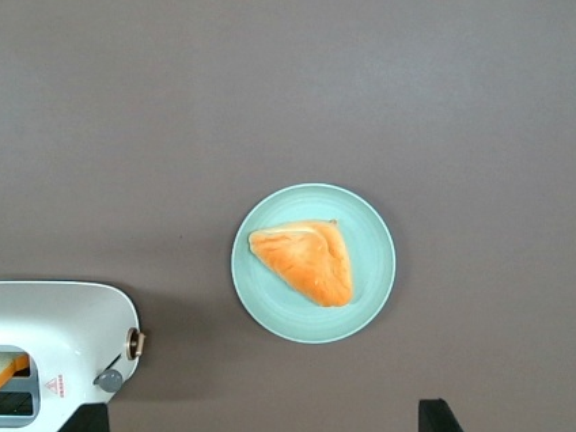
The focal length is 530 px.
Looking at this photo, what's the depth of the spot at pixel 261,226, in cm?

That's 64.5 cm.

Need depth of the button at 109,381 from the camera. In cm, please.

I'd estimate 53.9 cm.

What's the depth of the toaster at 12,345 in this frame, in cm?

The camera is 51.9 cm from the toaster at 12,345.

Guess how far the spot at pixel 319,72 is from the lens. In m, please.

Approximately 0.626 m.

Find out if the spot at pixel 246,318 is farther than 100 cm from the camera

nope

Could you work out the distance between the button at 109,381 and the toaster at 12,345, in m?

They're about 0.099 m apart.

